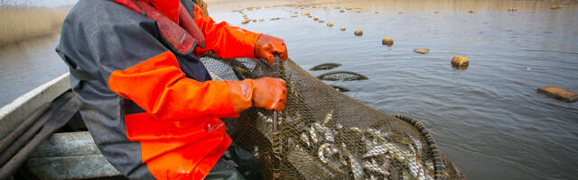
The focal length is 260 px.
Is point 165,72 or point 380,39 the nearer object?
point 165,72

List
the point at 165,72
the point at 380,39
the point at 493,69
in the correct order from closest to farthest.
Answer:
the point at 165,72 → the point at 493,69 → the point at 380,39

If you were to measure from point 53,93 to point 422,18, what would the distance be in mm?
18905

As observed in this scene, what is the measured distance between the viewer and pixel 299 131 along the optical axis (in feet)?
7.46

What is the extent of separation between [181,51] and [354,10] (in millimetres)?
29518

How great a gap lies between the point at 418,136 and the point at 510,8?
20492mm

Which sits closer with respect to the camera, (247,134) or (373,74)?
(247,134)

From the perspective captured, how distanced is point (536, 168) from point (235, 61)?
4324 millimetres

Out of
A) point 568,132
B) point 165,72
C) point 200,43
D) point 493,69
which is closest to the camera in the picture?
point 165,72

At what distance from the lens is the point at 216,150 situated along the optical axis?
2082 mm

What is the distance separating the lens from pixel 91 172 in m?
2.39

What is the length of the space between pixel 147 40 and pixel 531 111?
633cm

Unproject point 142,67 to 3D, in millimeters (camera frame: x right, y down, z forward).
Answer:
(-871, -137, 1553)

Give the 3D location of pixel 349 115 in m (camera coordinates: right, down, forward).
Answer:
(0.63, 0.27, 2.71)

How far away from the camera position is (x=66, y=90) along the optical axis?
3.49 metres

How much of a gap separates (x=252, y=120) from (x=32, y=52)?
21243mm

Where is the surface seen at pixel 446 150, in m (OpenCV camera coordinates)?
(2.49, 0.96, 4.13)

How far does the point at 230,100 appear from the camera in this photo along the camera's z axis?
1665 millimetres

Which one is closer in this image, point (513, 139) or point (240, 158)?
point (240, 158)

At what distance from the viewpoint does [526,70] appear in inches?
262

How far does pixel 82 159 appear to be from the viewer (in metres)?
2.37

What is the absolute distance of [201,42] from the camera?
2348 millimetres

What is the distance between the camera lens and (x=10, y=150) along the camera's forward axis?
2213 mm
